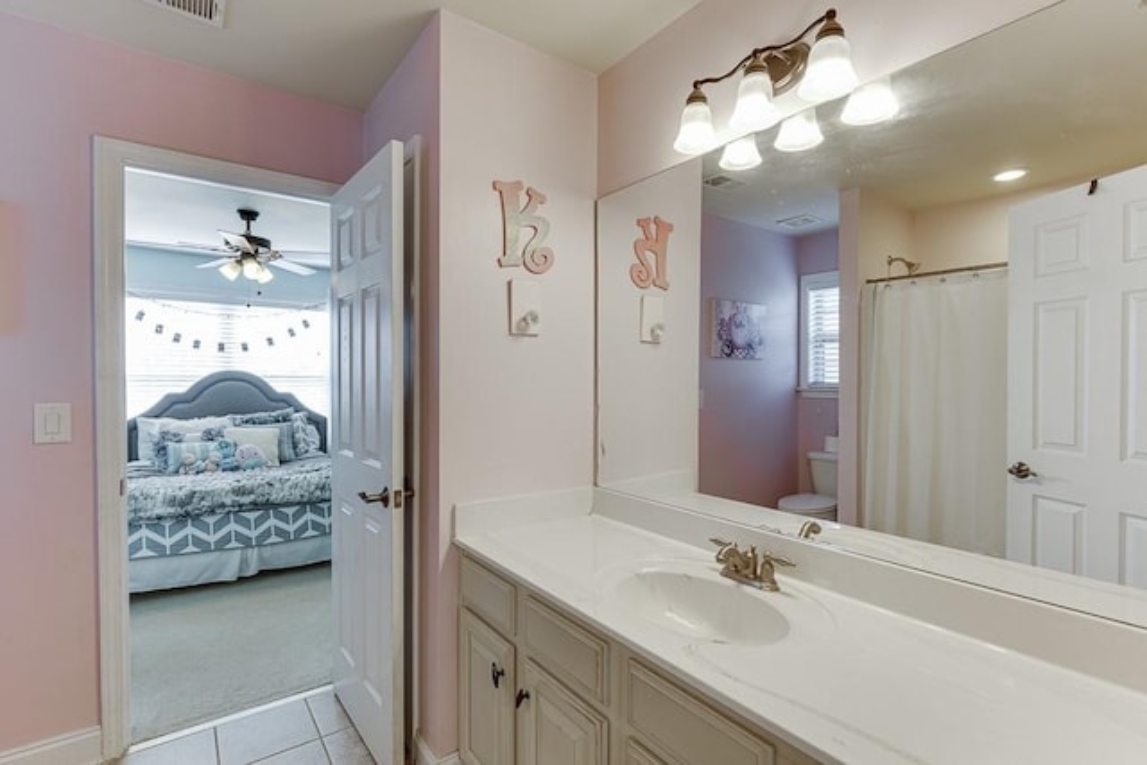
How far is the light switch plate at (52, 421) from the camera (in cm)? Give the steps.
Opposite edges: (52, 402), (52, 444)
Real size ≈ 13.8 cm
Apparent size = 444 − 402 = 42 px
Focal length ≈ 550 px
Distance = focal length × real size ÷ apparent size = 550 × 13.8 ÷ 42 = 180.7 cm
